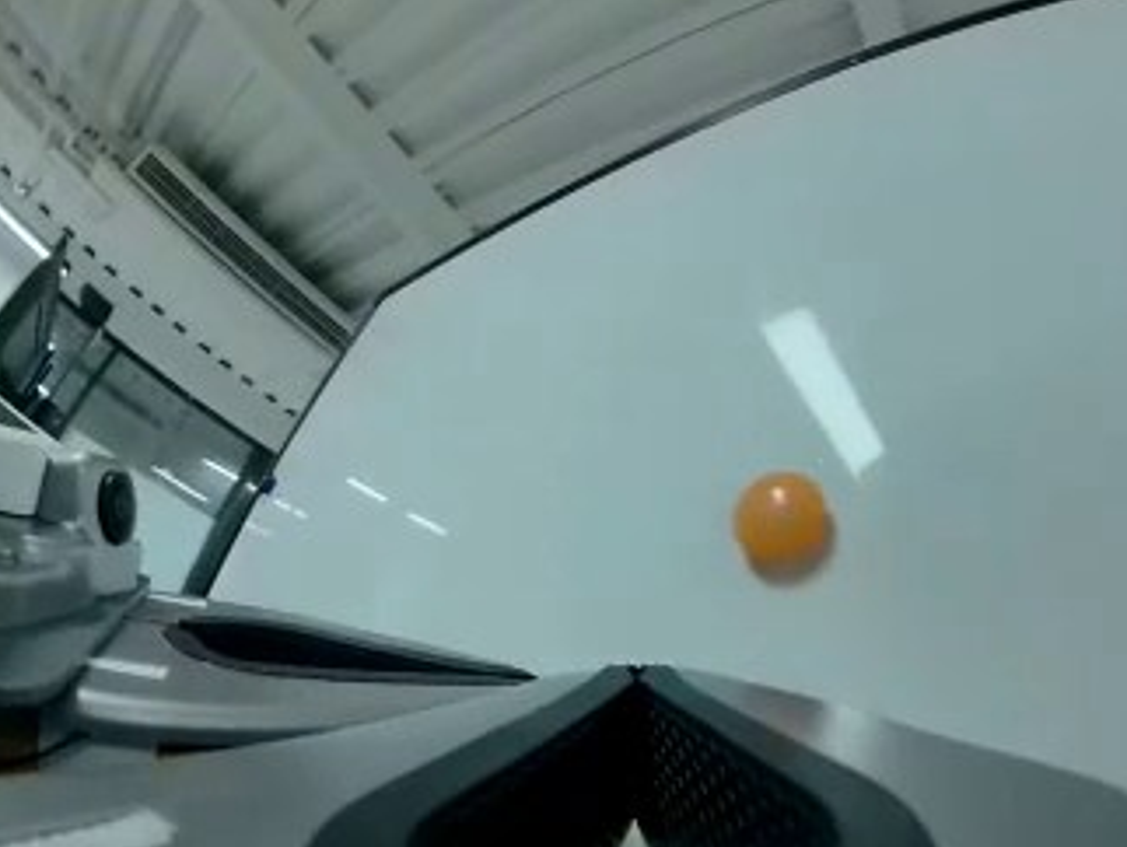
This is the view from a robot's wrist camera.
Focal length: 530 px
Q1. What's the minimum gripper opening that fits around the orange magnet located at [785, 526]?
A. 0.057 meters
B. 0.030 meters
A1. B. 0.030 meters

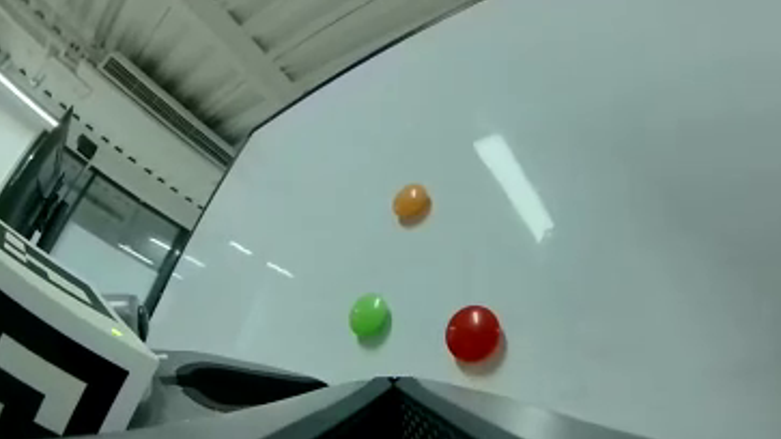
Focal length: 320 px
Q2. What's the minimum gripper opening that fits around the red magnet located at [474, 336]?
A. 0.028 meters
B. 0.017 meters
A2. A. 0.028 meters

